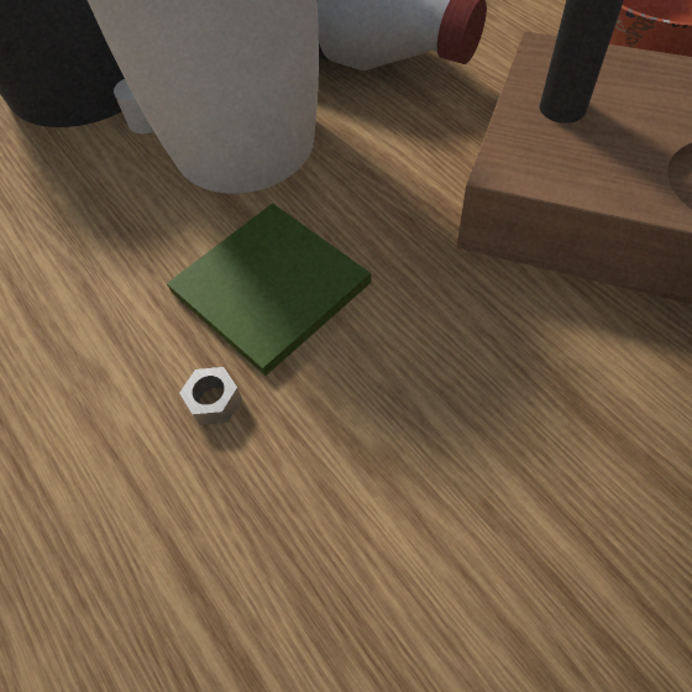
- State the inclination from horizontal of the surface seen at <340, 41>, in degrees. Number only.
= 85
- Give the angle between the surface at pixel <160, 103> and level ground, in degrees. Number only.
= 86
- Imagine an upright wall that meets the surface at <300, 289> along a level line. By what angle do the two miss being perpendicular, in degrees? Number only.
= 0
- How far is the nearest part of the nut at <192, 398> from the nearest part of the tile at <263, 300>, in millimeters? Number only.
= 11
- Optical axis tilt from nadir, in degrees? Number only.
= 31
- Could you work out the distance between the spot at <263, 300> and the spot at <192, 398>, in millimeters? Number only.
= 52
